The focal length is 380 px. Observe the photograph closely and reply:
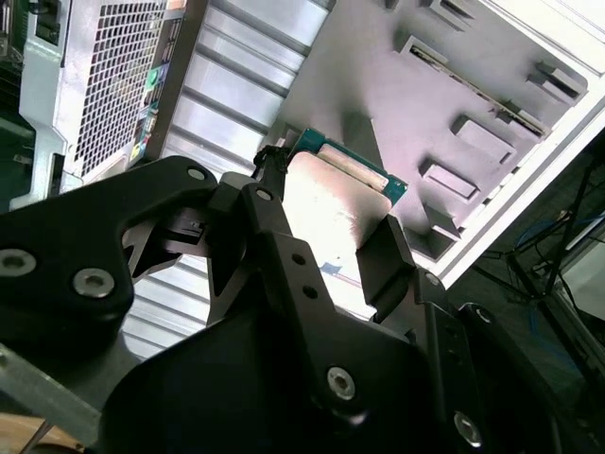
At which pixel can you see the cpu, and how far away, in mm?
(333,194), 144 mm

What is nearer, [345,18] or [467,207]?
[345,18]

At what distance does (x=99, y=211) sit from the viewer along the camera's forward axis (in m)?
0.079

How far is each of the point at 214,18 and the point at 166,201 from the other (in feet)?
0.897

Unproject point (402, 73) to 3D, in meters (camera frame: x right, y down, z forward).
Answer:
(0.085, -0.127, 0.315)

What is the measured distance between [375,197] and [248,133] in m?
0.241

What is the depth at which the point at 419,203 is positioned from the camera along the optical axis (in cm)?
38.0

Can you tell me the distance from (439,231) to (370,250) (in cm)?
22.1

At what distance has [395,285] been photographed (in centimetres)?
13.1

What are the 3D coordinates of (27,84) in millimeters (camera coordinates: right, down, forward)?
(-129, -66, 175)

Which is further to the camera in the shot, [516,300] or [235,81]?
[516,300]

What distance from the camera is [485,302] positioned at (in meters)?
1.524

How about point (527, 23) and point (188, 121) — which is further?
point (188, 121)

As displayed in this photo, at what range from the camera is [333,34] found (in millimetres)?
303

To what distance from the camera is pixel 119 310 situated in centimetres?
6.4

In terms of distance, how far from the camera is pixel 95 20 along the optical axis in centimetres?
18.0

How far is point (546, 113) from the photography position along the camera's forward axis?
0.324 m

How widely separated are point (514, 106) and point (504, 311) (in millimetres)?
1478
